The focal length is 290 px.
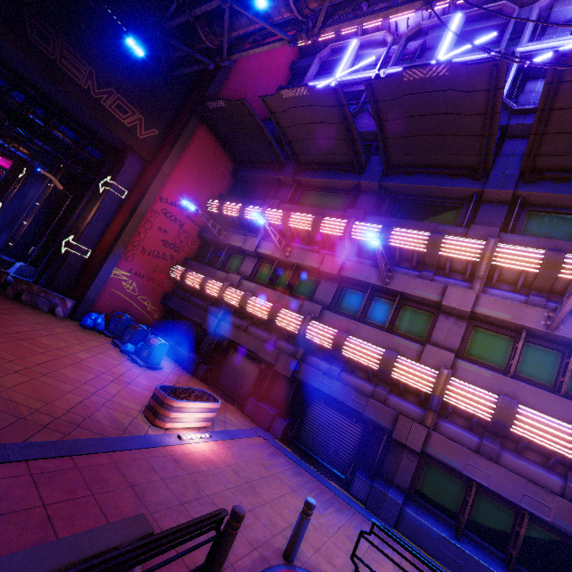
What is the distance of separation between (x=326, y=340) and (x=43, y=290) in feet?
42.7

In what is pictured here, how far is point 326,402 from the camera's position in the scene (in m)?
11.1

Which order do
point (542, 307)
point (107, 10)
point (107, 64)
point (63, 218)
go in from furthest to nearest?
point (63, 218)
point (107, 64)
point (107, 10)
point (542, 307)

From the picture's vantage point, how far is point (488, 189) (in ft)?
34.6

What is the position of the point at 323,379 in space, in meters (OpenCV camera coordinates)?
(1.42, 3.58, 10.98)

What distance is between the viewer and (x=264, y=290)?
13.9 metres

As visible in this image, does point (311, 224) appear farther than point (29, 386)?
Yes

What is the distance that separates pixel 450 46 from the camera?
1349 centimetres

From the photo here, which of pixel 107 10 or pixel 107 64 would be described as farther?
pixel 107 64

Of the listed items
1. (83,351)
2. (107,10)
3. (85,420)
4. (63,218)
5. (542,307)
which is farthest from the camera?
(63,218)

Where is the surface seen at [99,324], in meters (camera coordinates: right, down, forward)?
(-8.88, 1.85, 13.62)

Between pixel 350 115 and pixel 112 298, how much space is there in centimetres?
1440

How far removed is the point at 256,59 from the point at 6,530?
2250 centimetres

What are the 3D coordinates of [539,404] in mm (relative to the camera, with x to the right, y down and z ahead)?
(6984, 3264, 7883)

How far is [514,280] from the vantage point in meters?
9.44

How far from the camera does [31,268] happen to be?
16172mm

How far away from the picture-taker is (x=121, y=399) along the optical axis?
827cm

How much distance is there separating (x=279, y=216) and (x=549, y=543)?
1433 cm

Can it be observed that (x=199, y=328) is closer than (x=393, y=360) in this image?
No

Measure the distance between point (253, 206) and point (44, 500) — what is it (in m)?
14.8

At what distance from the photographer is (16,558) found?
100 inches

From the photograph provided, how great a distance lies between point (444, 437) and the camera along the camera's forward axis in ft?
28.2

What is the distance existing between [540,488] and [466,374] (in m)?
3.04
